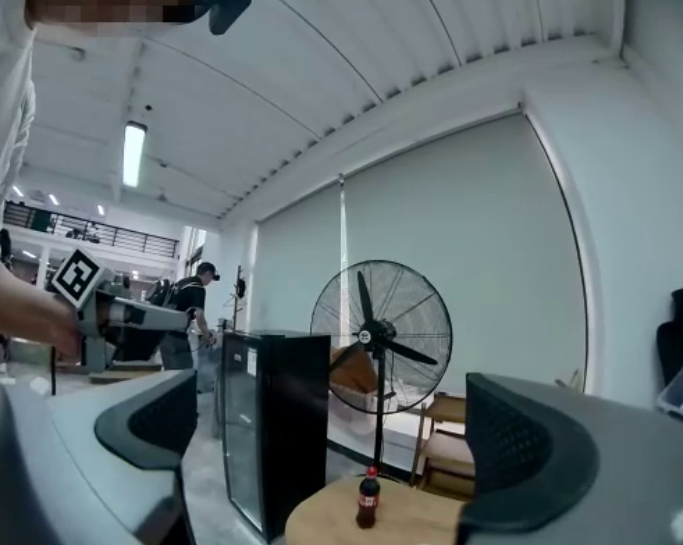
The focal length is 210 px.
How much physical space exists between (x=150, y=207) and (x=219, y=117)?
93.36 inches

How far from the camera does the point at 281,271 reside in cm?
256.7

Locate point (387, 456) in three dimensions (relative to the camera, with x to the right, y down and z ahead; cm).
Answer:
(33.4, 123.7, 114.7)

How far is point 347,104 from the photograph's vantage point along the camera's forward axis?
1.606 meters

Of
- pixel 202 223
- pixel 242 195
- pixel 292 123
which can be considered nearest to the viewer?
pixel 292 123

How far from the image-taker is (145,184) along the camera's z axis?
2310 mm

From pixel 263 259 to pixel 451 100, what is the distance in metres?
2.805

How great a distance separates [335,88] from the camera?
4.709 ft

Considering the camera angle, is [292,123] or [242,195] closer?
[292,123]

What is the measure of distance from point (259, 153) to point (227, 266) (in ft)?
6.541

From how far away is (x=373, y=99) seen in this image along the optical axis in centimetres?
154.9

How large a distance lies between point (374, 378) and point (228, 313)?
2.647m

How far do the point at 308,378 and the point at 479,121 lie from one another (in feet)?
6.906

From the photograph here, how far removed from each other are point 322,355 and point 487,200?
1.442m

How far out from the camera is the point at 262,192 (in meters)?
2.711

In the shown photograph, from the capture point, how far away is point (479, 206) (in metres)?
1.307

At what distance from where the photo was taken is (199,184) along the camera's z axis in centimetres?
258.0

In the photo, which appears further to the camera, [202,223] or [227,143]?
[202,223]

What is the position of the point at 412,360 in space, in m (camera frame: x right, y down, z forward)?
(0.332, 0.406, 0.918)

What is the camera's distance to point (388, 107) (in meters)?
1.536

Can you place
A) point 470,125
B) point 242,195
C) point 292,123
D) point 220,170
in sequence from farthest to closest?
point 242,195 → point 220,170 → point 292,123 → point 470,125

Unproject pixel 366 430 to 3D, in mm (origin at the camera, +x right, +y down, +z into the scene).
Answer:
(181, 1032, 1194)

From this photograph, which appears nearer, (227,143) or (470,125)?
(470,125)
